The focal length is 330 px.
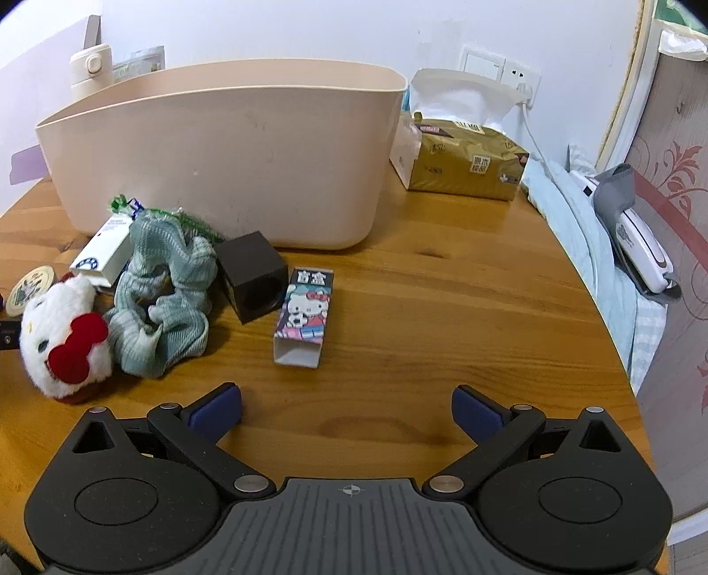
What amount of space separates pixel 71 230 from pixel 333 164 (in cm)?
27.1

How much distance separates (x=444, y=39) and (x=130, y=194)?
1.912 feet

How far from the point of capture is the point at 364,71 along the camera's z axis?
266 millimetres

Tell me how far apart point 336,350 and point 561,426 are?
121 mm

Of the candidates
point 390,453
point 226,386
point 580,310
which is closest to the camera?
point 226,386

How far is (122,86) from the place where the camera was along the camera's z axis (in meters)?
0.228

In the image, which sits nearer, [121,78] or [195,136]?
[195,136]

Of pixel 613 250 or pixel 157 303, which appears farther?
pixel 613 250

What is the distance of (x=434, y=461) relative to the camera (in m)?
0.140

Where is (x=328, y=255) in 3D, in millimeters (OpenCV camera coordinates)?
(-15, -39, 230)

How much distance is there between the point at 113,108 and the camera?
0.125 meters

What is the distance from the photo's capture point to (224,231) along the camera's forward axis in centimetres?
20.5

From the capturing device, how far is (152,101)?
0.126 m

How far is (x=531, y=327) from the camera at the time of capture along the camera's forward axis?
204mm

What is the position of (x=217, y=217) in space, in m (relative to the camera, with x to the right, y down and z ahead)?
(-0.085, -0.060, 0.195)

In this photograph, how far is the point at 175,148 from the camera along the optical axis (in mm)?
152

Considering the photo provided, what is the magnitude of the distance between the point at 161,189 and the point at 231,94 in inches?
3.16

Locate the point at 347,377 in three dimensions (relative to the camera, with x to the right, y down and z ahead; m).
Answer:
(-0.001, 0.033, 0.166)

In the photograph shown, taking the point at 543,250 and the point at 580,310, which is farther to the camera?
the point at 543,250

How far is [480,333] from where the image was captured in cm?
19.5

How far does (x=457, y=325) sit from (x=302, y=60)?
295 mm

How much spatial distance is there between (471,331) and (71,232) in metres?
0.357

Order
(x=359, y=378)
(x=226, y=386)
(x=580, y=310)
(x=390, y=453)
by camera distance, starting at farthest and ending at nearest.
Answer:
(x=580, y=310), (x=359, y=378), (x=390, y=453), (x=226, y=386)
